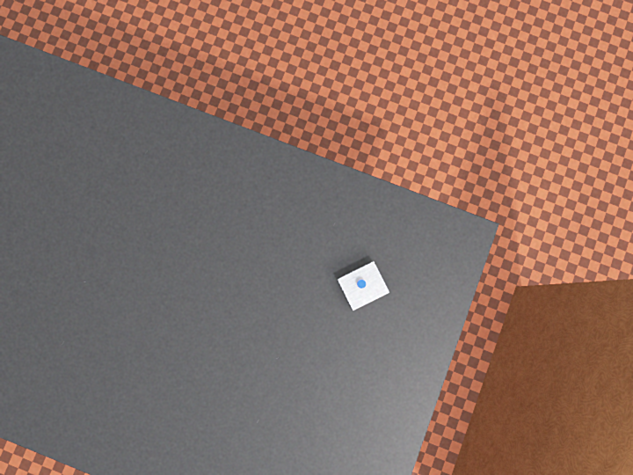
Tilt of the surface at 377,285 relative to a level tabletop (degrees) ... 0°
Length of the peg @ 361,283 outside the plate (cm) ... 1 centimetre
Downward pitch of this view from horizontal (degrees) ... 83°
